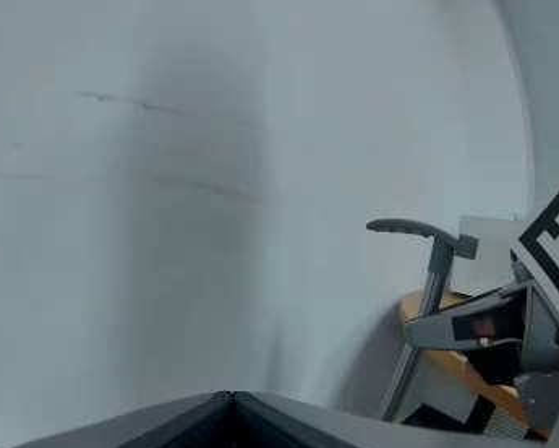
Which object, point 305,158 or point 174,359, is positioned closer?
point 174,359

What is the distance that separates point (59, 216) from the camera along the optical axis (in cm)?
21.7

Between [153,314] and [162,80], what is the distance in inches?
12.45

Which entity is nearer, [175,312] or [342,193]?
[175,312]

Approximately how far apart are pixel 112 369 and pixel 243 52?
512 mm

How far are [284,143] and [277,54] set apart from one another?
0.165 metres

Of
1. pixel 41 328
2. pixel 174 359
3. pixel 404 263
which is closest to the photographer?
pixel 41 328

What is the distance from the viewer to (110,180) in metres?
0.255

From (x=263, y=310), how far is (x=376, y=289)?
32.9 cm

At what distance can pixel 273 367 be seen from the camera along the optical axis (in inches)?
15.91

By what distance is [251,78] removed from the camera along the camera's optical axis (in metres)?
0.372

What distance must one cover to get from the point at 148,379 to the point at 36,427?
0.192 metres

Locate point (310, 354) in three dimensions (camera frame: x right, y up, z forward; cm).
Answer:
(7.2, -26.8, 46.5)

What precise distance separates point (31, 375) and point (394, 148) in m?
0.829

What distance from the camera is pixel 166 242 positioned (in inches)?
11.54

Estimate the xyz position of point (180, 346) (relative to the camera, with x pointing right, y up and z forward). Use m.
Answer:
(-0.139, -0.173, 0.299)

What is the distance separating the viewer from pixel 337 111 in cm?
48.4

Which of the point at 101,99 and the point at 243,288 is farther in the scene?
the point at 243,288

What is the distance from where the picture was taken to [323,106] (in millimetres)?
461

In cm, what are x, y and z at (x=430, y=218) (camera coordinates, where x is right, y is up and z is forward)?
(47.3, 3.1, 74.1)

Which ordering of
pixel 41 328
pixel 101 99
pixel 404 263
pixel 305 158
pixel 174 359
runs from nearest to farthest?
1. pixel 41 328
2. pixel 101 99
3. pixel 174 359
4. pixel 305 158
5. pixel 404 263

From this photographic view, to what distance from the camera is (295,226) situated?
42.0 centimetres

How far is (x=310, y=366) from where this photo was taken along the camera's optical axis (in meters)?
0.471
